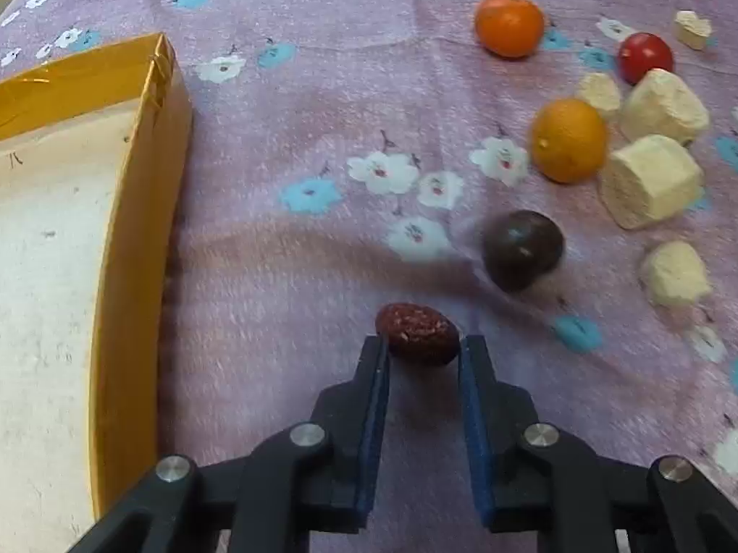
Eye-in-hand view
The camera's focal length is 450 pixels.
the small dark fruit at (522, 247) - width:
2.7cm.
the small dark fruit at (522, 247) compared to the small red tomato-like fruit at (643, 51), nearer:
The small dark fruit.
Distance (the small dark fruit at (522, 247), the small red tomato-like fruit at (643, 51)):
13.5cm.
